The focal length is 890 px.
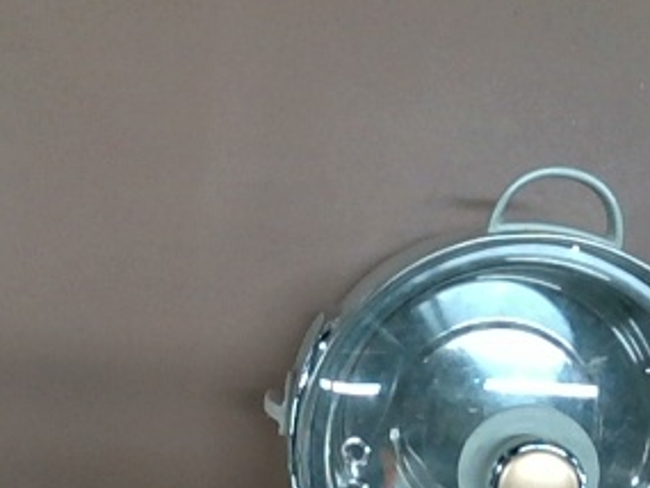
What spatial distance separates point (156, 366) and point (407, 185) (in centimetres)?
20.9

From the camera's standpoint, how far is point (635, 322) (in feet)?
1.541

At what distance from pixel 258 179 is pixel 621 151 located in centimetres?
23.9

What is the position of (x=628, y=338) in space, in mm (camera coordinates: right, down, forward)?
(168, 53, 484)

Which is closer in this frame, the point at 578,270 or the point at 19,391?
the point at 578,270

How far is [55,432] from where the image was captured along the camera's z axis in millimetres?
606

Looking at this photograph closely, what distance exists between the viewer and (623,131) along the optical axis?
58.9cm

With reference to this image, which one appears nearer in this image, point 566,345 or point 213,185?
point 566,345

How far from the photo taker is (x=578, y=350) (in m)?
0.531

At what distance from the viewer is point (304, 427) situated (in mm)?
478

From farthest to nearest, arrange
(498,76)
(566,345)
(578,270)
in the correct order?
1. (498,76)
2. (566,345)
3. (578,270)

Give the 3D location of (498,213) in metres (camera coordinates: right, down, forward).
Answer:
(0.092, -0.015, 0.477)

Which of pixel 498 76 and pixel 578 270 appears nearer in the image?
pixel 578 270

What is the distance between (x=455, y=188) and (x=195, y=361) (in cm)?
21.0

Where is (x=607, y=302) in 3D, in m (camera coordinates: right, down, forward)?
(0.151, 0.032, 0.471)

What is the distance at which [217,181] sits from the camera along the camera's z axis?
0.603 metres

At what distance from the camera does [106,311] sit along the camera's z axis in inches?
23.83

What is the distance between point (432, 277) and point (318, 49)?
0.200 meters

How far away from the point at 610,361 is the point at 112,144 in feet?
1.149

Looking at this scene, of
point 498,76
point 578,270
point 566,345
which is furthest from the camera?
point 498,76

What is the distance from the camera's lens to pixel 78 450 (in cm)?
60.4

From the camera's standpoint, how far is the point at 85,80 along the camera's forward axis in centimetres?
60.9

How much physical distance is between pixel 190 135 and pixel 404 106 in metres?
0.143
